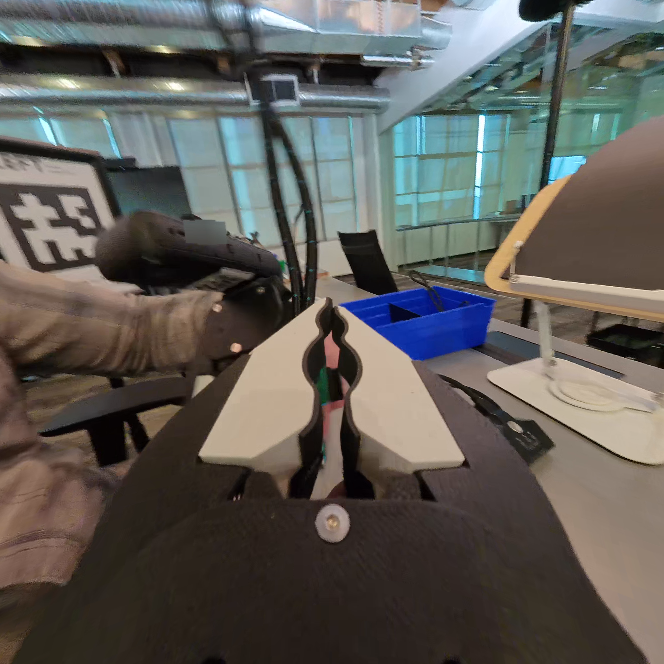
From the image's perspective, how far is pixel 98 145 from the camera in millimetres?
3974

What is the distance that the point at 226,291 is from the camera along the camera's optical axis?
0.21 metres

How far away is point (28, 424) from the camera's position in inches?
11.38

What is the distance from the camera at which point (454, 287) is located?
4022mm

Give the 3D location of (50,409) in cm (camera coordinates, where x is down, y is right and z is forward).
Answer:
(56.3, -203.0, 201.0)

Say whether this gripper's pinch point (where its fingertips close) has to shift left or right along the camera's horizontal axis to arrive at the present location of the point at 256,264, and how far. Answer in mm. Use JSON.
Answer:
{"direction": "left", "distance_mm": 52}

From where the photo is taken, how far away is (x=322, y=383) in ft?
0.59

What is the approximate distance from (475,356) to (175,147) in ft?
17.91

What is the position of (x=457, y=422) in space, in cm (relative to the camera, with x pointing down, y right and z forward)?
(2.4, 3.3, 7.3)

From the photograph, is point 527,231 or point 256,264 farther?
point 527,231

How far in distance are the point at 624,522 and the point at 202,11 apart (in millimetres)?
3781

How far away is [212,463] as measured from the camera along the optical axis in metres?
0.06

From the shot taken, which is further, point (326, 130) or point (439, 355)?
point (326, 130)

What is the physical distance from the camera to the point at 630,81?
3759 millimetres

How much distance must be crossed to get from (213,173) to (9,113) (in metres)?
2.39

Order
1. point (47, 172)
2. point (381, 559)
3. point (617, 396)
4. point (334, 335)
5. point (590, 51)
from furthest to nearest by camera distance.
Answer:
point (590, 51) > point (47, 172) > point (617, 396) > point (334, 335) > point (381, 559)

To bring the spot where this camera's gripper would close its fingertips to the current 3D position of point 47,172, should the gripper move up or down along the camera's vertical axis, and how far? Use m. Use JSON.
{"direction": "up", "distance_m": 0.278}

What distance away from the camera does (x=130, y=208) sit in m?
3.28

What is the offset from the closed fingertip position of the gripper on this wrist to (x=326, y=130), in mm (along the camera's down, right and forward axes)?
(-3559, -101, 4781)

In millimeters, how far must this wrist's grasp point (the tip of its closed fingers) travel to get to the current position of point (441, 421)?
92

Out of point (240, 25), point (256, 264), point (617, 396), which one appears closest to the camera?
point (256, 264)

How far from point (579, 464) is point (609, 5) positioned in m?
4.12

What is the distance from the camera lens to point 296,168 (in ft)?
0.61

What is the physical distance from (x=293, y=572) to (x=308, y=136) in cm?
595.8

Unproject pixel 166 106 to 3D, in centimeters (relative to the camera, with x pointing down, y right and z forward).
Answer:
(-291.4, -213.7, 359.7)

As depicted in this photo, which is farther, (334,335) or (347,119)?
(347,119)

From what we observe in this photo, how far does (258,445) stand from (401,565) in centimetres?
3.8
